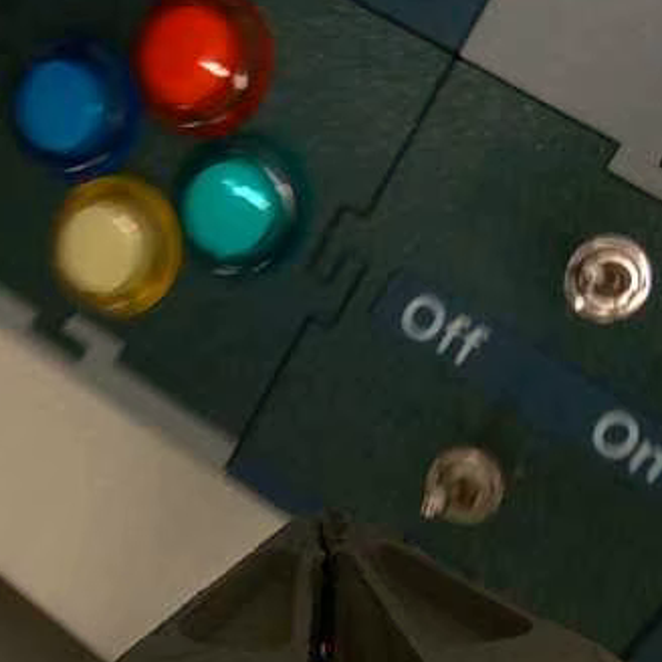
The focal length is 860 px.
Which side should I shove the like toggle from, left or right, so it slides out of the frame across the more distant side edge?
1) right
2) left

1) right

Which of the like toggle or the bottom switch does not have the other one to its right, from the camera's view?
1) the bottom switch
2) the like toggle

2) the like toggle

Which side of the frame, right or left, holds the bottom switch?
1) right
2) left

1) right

If you swept your eyes up from the bottom edge of the picture, which of the bottom switch or the like toggle would you come to first?
1) the like toggle
2) the bottom switch

2) the bottom switch

Using screen coordinates where y increases downward, is the dy needed to move a cursor from the like toggle to the bottom switch negative or positive?
1) positive
2) negative

1) positive

